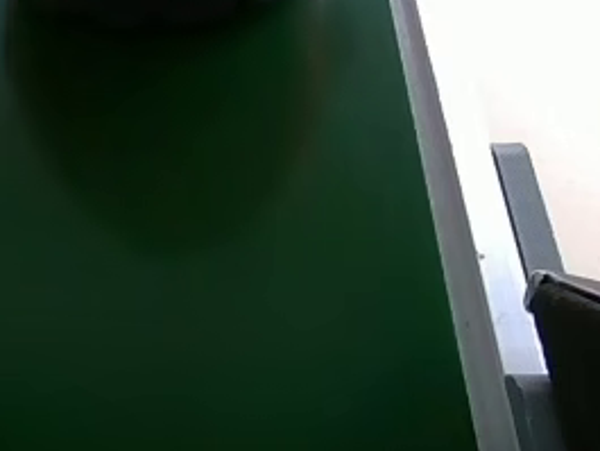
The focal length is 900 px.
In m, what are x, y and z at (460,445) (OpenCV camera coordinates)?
(0.018, 0.025, 0.103)

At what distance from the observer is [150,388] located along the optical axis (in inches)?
4.13

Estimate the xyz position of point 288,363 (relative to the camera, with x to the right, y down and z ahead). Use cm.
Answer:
(-0.1, 1.7, 10.9)

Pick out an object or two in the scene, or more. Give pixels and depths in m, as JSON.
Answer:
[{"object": "green conveyor belt", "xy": [164, 393], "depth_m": 0.105}]

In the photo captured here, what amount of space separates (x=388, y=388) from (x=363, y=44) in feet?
0.18

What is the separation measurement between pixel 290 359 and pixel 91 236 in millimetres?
31

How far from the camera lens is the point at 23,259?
113mm

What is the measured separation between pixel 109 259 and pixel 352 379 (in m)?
0.03

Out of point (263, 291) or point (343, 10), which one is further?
point (343, 10)

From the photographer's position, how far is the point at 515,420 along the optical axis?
10.4cm

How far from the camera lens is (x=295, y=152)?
0.13m

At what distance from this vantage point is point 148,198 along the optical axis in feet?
0.40

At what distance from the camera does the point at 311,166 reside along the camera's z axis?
0.12 meters

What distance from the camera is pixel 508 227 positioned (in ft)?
0.39

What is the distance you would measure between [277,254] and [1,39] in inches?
2.28

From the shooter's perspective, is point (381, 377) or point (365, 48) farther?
point (365, 48)

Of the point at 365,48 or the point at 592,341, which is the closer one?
the point at 592,341

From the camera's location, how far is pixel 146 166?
0.12 meters
